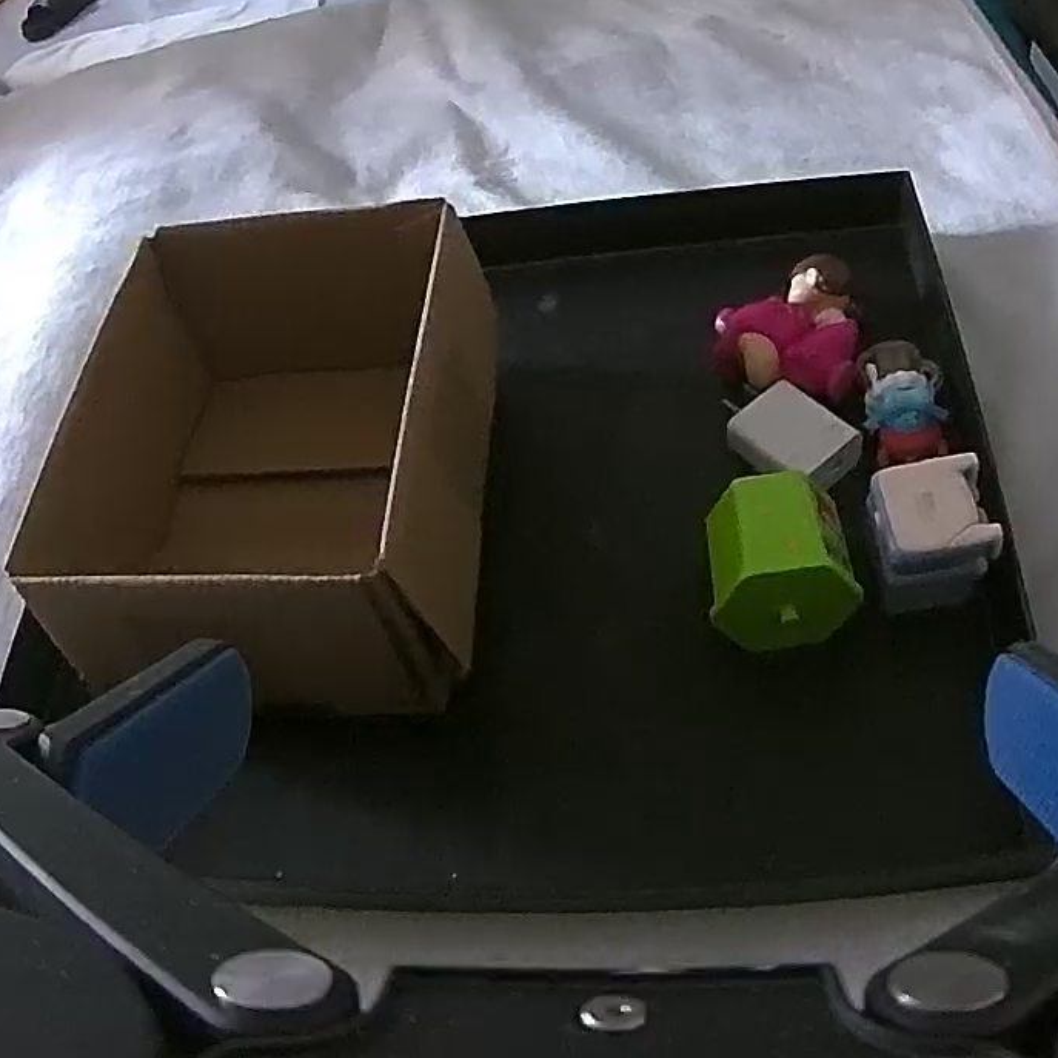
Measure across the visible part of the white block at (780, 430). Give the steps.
Physical span ≈ 5.1 cm
Endpoints: (745, 407), (845, 473)
Span in the image = √((845 - 745)² + (473 - 407)²) = 120 px
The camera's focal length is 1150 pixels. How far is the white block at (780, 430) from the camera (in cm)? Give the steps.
Distance from the camera = focal length × physical span / span in the image = 1150 × 5.1 / 120 = 48.9 cm
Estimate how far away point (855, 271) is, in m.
0.561
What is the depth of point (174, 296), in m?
0.521
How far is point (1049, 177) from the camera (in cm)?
59.0
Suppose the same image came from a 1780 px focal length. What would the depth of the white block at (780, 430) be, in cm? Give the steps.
Distance from the camera = focal length × physical span / span in the image = 1780 × 5.1 / 120 = 75.7 cm
